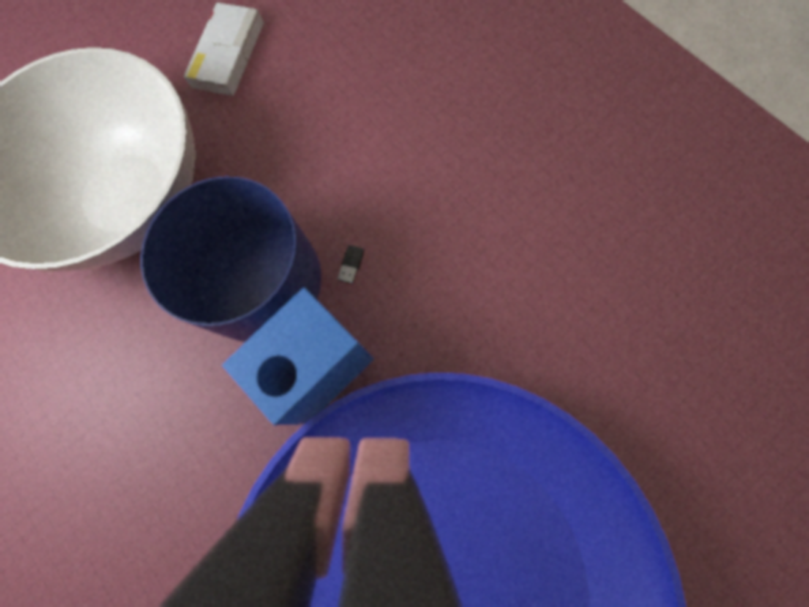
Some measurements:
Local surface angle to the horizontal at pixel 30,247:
57°
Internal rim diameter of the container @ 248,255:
100 mm
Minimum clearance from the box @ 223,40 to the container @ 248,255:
130 mm
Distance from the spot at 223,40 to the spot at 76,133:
151 mm
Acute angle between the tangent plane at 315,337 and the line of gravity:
90°
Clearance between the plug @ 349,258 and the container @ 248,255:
14 mm
